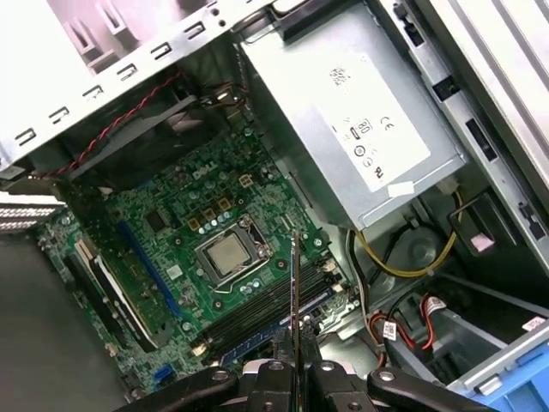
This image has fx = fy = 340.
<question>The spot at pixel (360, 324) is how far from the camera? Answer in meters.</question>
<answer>0.35 meters</answer>
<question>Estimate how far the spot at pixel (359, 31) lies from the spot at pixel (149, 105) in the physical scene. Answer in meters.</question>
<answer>0.13 meters</answer>
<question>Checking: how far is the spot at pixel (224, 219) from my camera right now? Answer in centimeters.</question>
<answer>34 centimeters</answer>
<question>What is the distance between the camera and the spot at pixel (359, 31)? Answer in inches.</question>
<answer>8 inches</answer>
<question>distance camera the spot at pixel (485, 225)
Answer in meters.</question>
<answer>0.21 meters</answer>
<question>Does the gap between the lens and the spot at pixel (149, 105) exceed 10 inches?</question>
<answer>no</answer>
